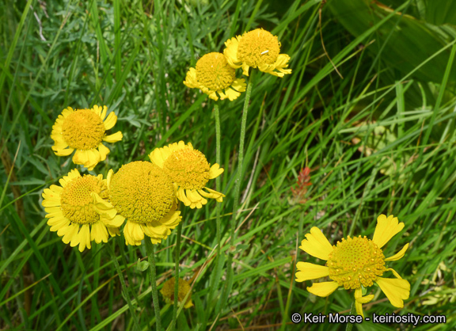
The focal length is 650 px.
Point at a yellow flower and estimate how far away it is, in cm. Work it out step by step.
Position in the image: (355, 264)
Endpoints: (298, 262), (409, 283)
Size in pixels = √((409 − 298)² + (283 − 262)²) = 113 px
Actual size ≈ 4.2 cm
Distance from the camera = focal length × actual size / size in pixels = 650 × 4.2 / 113 = 24.2 cm
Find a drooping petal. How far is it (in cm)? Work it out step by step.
Position in the image: (317, 244)
Endpoints: (307, 233), (327, 259)
Size in pixels = √((327 − 307)² + (259 − 233)²) = 33 px
Actual size ≈ 1.2 cm
Distance from the camera = focal length × actual size / size in pixels = 650 × 1.2 / 33 = 23.6 cm
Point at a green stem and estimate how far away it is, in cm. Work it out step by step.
Position in the image: (241, 157)
Endpoints: (231, 245), (252, 70)
Size in pixels = √((252 − 231)² + (245 − 70)²) = 176 px
Actual size ≈ 7.4 cm
Distance from the camera = focal length × actual size / size in pixels = 650 × 7.4 / 176 = 27.3 cm
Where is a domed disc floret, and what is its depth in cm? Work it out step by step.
Position in the image: (142, 192)
Endpoints: (112, 176), (171, 207)
Size in pixels = √((171 − 112)² + (207 − 176)²) = 67 px
Actual size ≈ 2.3 cm
Distance from the camera = focal length × actual size / size in pixels = 650 × 2.3 / 67 = 22.3 cm
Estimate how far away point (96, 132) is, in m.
0.268
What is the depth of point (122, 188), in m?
0.221
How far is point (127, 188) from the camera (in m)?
0.219
